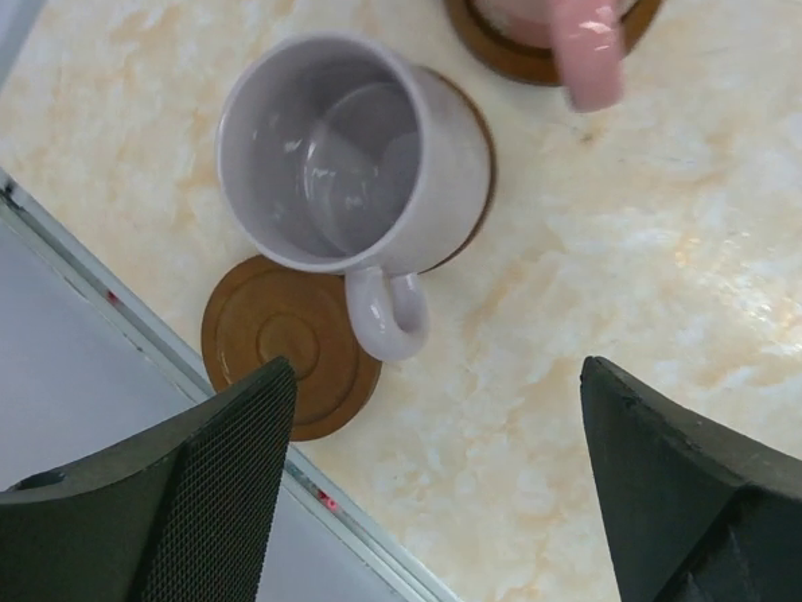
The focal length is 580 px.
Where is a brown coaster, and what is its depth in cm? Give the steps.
Pixel: (275, 314)
Opposite edges: (215, 290), (370, 395)
Size in pixels = √((370 - 215)² + (395 - 290)²) = 187 px
Real size ≈ 10.8 cm
Depth = focal length × real size / size in pixels = 580 × 10.8 / 187 = 33.5 cm
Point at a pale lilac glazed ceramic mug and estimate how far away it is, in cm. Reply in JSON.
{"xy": [354, 150], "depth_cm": 30.6}
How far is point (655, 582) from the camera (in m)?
0.100
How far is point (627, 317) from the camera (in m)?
0.292
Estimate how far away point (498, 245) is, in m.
0.303
